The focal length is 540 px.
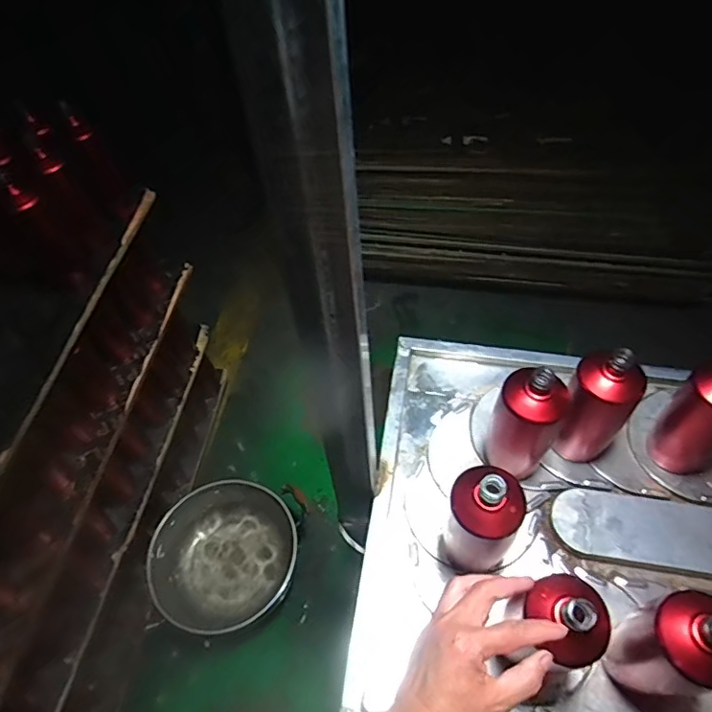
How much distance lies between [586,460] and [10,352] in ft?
2.950

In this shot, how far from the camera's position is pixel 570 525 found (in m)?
0.686

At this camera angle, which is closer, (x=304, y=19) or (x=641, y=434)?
(x=304, y=19)

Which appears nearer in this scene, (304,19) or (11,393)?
(304,19)

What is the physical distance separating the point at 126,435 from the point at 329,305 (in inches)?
33.24

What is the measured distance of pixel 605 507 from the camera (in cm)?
69.6

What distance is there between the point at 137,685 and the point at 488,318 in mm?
1536

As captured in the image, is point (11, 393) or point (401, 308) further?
point (401, 308)

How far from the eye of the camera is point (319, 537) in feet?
4.770

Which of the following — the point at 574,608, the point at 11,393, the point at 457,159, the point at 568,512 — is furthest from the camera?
the point at 457,159

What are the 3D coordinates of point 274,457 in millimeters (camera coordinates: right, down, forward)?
(-243, 304, 1601)

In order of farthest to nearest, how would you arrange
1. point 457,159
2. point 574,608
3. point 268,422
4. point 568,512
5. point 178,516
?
point 268,422 → point 457,159 → point 178,516 → point 568,512 → point 574,608

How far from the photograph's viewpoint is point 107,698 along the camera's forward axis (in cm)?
112.8

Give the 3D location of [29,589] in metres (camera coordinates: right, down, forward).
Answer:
(-0.510, 0.365, 0.836)

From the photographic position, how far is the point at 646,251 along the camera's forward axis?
1864 millimetres

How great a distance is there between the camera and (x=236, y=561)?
4.121 feet

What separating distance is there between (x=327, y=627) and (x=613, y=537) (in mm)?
1041

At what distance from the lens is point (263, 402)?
5.440 feet

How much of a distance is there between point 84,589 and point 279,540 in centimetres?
42.4

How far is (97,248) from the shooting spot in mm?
907

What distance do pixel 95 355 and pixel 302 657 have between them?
102.3 centimetres

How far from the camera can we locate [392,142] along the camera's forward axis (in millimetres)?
1484

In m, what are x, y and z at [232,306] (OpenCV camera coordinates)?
(-0.388, -0.156, 1.679)
